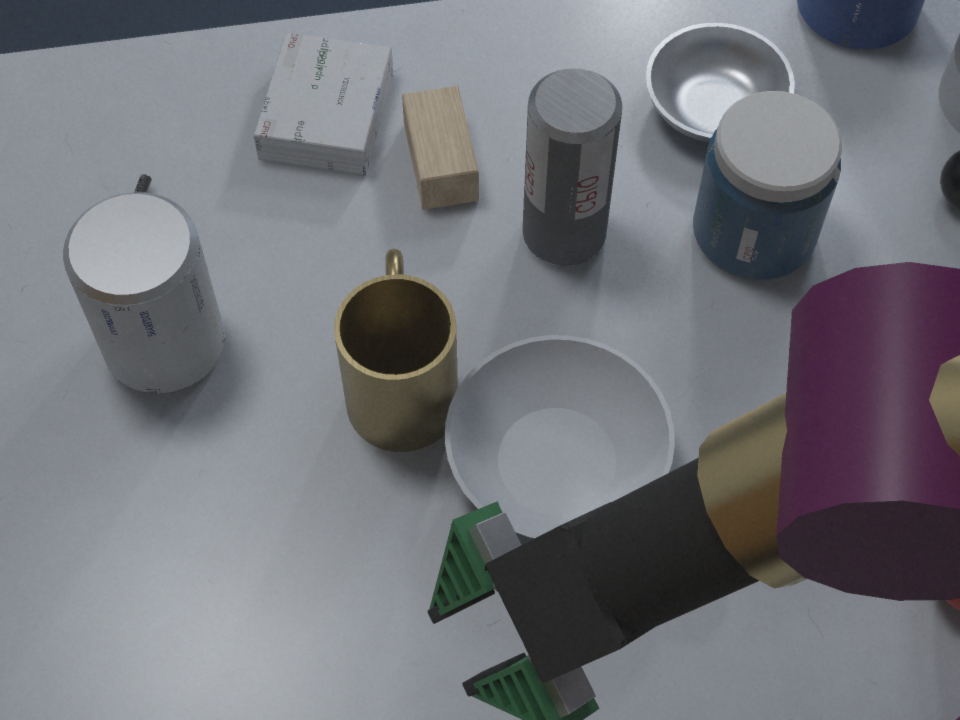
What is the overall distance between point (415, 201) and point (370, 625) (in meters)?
0.285

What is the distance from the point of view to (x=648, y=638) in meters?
0.851

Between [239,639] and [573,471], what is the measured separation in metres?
0.212

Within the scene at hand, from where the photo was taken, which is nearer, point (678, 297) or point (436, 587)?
point (436, 587)

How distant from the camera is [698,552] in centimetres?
59.5

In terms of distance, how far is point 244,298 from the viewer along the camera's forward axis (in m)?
0.958

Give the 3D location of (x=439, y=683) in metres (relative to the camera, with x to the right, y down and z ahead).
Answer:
(-0.022, 0.175, 0.838)

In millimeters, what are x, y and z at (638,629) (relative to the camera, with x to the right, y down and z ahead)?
(65, 111, 639)

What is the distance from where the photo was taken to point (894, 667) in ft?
2.765

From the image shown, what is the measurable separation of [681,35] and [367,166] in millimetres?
227

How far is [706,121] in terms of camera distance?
3.346 feet

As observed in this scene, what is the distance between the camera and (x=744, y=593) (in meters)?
0.863

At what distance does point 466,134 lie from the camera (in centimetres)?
97.8

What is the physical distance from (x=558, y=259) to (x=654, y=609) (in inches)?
14.82

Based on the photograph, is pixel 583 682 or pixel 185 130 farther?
pixel 185 130

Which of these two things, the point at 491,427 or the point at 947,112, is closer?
the point at 491,427

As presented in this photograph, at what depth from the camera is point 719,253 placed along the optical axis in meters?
0.951

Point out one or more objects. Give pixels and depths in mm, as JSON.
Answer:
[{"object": "can", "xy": [145, 291], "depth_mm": 831}, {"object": "block", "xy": [440, 147], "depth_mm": 973}]
